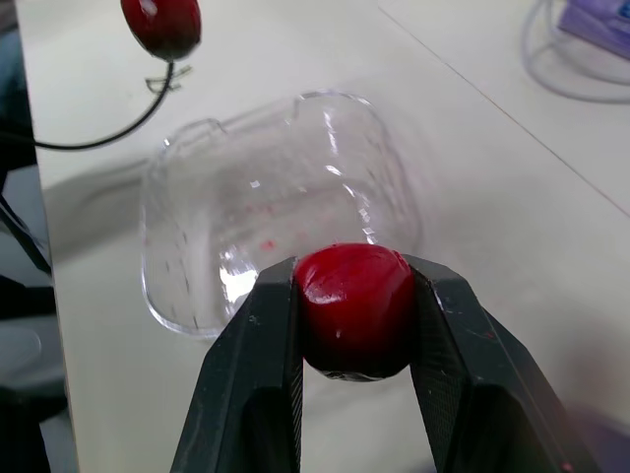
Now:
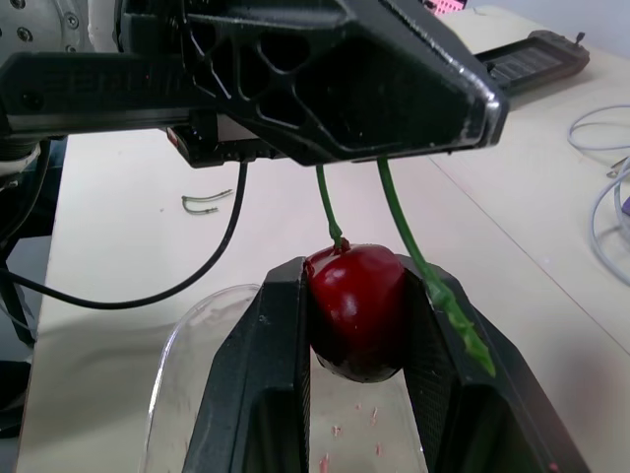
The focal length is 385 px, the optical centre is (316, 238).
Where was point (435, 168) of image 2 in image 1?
[382, 16]
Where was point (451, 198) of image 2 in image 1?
[396, 41]
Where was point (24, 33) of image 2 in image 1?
out of view
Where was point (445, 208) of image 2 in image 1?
[390, 51]
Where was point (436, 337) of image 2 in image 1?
on the gripper
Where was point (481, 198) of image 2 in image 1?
[425, 37]
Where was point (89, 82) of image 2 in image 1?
out of view
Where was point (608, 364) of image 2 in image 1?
[525, 156]
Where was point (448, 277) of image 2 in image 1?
on the gripper
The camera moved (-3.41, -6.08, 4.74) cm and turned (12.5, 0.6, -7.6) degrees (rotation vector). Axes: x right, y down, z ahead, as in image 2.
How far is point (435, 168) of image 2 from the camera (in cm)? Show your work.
Match in image 1: (382, 16)
Lens distortion: small
With the camera's turn undone = (382, 16) rotated by (-12.5, -0.6, 7.6) degrees = (393, 126)
Parallax in x = 393 − 435 = -42 px
Pixels from centre = 393 − 316 = 77 px
Depth = (focal length × move right − pixels from centre × move ahead) ÷ parallax = (385 × (-3.41) − 77 × 4.74) ÷ (-42) = (-1312.85 − 364.98) ÷ (-42) = -1677.83 ÷ (-42) = 39.9 cm
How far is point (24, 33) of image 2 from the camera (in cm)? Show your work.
Match in image 1: out of view, so can't triangulate
Estimated depth ≈ 14.8 cm
